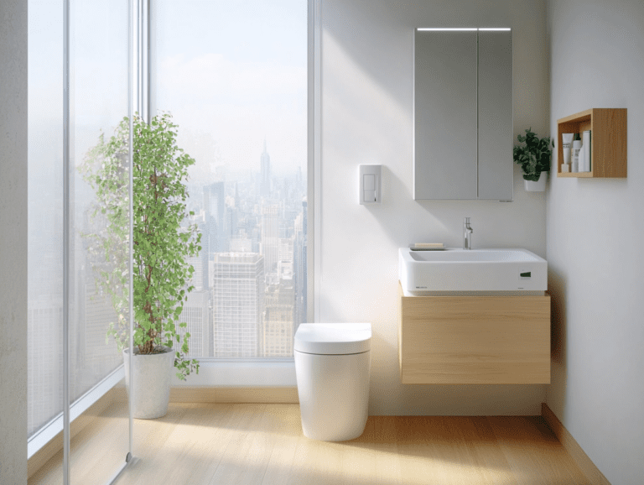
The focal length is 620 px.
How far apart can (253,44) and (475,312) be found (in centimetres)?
202

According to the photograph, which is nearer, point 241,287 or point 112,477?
point 112,477

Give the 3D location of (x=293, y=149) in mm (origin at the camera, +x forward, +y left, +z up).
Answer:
(3688, 173, 555)

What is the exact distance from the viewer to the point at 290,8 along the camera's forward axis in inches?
143

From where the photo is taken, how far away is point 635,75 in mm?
2230

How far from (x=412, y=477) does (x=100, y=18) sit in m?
2.26

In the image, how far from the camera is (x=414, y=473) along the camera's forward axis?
269 cm

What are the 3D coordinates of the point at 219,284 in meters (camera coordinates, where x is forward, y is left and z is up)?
(3.74, 0.62, -0.25)

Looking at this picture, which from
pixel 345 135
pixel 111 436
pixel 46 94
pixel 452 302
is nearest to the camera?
pixel 46 94

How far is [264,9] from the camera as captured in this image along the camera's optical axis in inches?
143

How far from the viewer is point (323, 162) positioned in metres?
3.51

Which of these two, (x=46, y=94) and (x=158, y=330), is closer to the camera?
(x=46, y=94)

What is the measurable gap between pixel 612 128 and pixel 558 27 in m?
1.06

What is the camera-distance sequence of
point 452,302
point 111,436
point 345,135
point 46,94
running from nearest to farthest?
point 46,94 → point 111,436 → point 452,302 → point 345,135

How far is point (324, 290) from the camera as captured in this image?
3.54 metres

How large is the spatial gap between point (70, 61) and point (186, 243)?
1.81 m

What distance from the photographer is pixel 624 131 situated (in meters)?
2.32

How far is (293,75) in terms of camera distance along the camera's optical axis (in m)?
3.66

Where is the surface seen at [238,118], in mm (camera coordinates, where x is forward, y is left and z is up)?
(3684, 499, 740)

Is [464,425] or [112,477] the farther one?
[464,425]

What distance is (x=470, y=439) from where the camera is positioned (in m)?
3.10

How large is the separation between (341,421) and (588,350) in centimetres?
119

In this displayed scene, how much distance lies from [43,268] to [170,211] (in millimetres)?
1432
